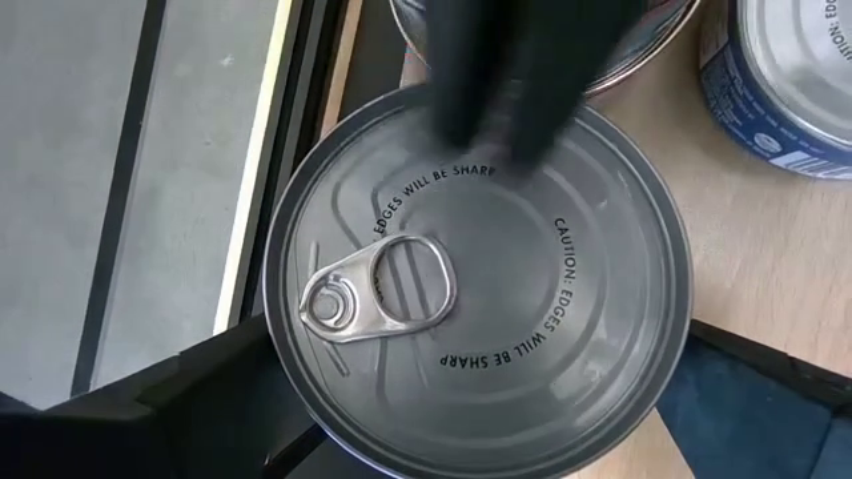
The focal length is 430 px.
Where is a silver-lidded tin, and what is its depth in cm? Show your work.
Position in the image: (501, 393)
Endpoints: (264, 278), (689, 288)
Span in pixels = √((689 - 264)² + (288 - 278)²) = 425 px
Real span ≈ 8.4 cm
Distance from the camera = focal length × real span / span in pixels = 430 × 8.4 / 425 = 8.5 cm
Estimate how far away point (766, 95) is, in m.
0.107
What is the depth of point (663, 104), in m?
0.140
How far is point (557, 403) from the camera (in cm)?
8.4
